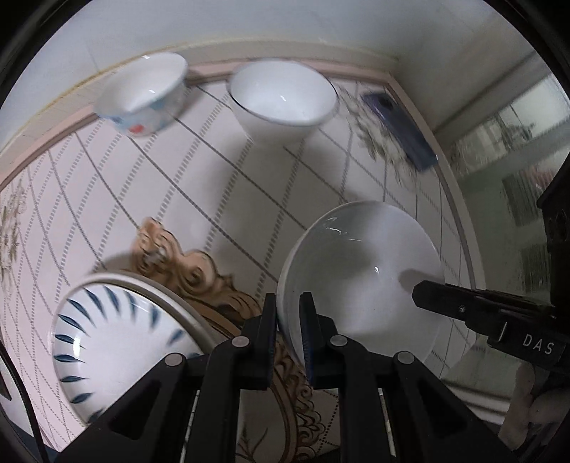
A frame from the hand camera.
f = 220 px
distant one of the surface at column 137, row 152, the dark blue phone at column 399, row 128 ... dark blue phone at column 399, row 128
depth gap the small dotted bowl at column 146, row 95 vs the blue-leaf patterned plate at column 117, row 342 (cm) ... 4.5
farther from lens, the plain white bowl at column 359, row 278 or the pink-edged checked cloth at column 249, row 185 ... pink-edged checked cloth
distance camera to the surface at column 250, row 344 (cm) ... 7.6
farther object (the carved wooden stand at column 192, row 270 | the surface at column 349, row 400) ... carved wooden stand at column 192, row 270
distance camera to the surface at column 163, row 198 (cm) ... 19.5
